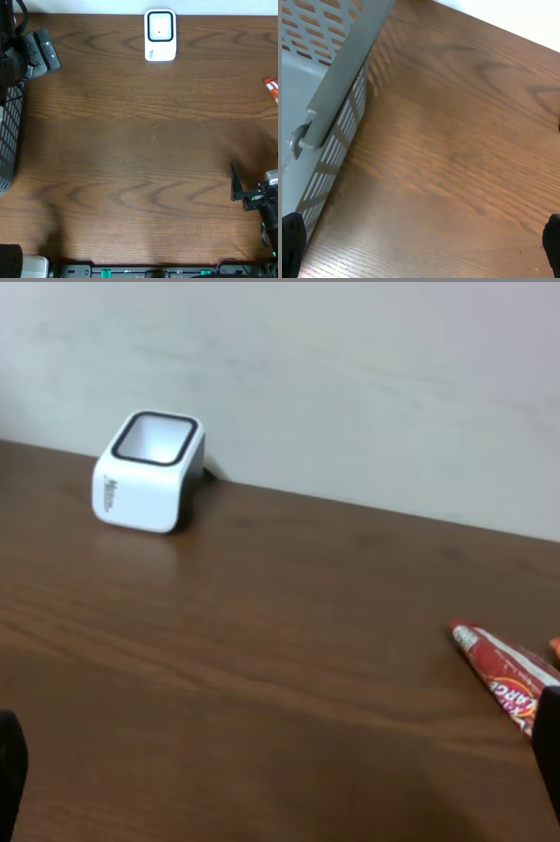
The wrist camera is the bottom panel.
Q: I need to center on the sachet at (x=497, y=676). Shift left or right? Tell me briefly.
A: Right, as far as I can tell.
Q: Is the scanner at (x=148, y=473) to your left, gripper-wise?
A: yes
Q: Estimate depth: the scanner at (x=148, y=473). Tell me briefly.
A: 478 mm, roughly.
Q: The sachet at (x=497, y=676): still ahead of the fingertips after they advance 320 mm in the direction they face?
A: no
